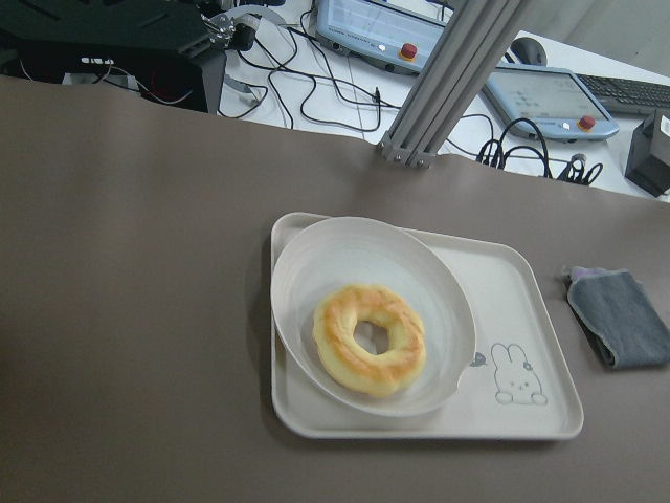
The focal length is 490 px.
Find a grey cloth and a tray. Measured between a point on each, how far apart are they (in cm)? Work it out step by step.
Grey cloth: pixel (612, 304), depth: about 58.6 cm
Tray: pixel (517, 393), depth: about 47.2 cm
Gap in the image plane: about 17.4 cm
Depth gap = 58.6 - 47.2 = 11.4 cm
Total distance = sqrt(gap in the image plane^2 + depth gap^2) = sqrt(17.4^2 + 11.4^2) = 20.8 cm
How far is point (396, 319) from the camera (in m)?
0.437
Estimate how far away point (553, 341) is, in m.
0.518
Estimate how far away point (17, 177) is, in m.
0.428
